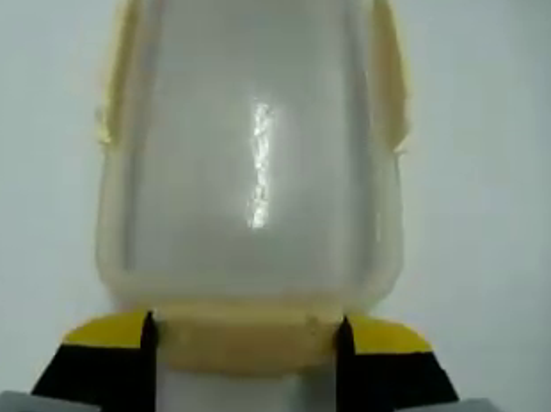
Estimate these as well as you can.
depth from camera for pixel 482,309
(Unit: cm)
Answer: Approx. 16.0 centimetres
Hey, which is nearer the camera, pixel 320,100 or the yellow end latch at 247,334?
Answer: The yellow end latch at 247,334
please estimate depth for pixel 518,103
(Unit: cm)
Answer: Approx. 17.9 centimetres
